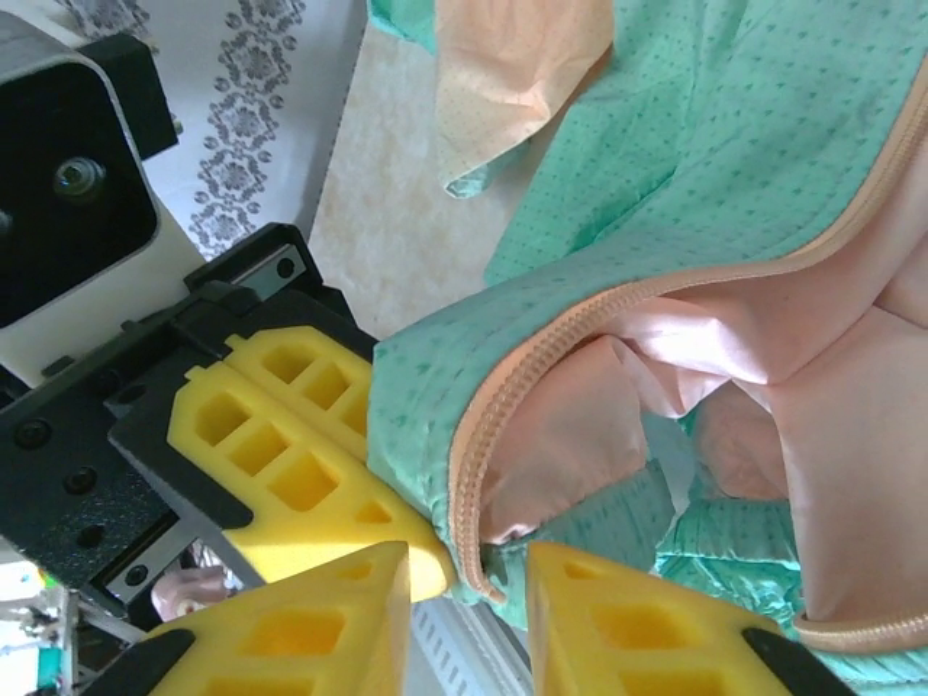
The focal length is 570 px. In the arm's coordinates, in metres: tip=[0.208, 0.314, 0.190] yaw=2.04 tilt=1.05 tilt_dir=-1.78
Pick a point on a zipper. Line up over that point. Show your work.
Zipper: pixel (490, 409)
Where the gripper would land: (806, 502)
Gap right in the image ≈ -0.006 m
Gap up in the image ≈ 0.026 m
Image right, in the arm's axes = (cos(yaw), sin(yaw)) = (cos(2.04), sin(2.04)) = (-0.452, 0.892)
Image up, in the arm's axes = (-sin(yaw), cos(yaw)) = (-0.892, -0.452)
Move = gap right · image right + gap up · image up = -0.006 · (-0.452, 0.892) + 0.026 · (-0.892, -0.452) = (-0.020, -0.017) m
Goal = tip + move = (0.208, 0.314) + (-0.020, -0.017) = (0.188, 0.297) m
Length of the move = √((-0.020)² + (-0.017)²) = 0.026 m
Already lined up (within 0.02 m)? 0.026 ≥ 0.02, so no
